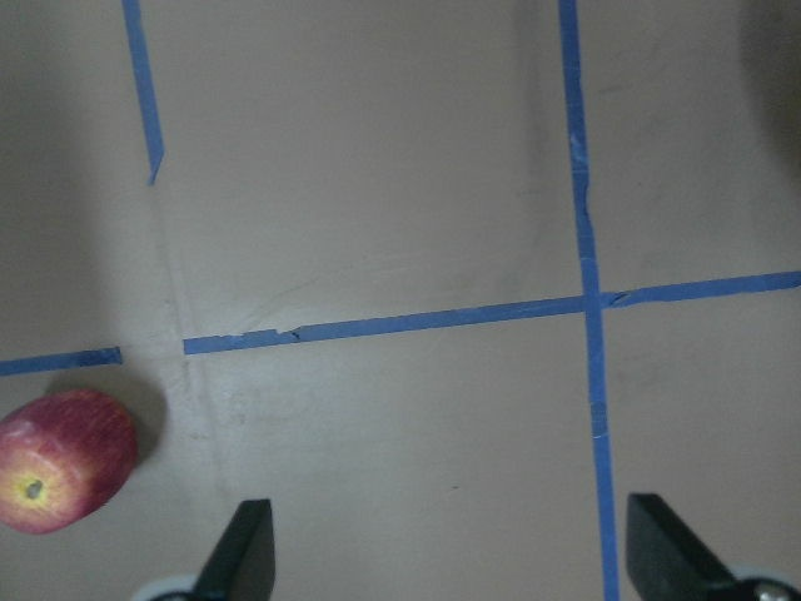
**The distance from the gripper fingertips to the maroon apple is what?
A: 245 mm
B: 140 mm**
A

